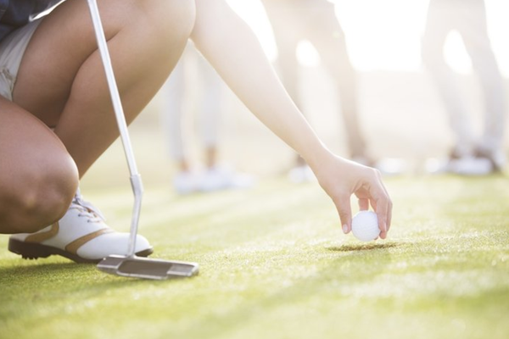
The depth of the white golf ball at (x=366, y=225) is 1.4 m.
Looking through the camera, the white sneaker at (x=76, y=238) is about 1.5 m away.
Measured in 3D, the distance from the white golf ball at (x=366, y=225) to the white sneaker at (x=76, y=238) is 0.5 m.
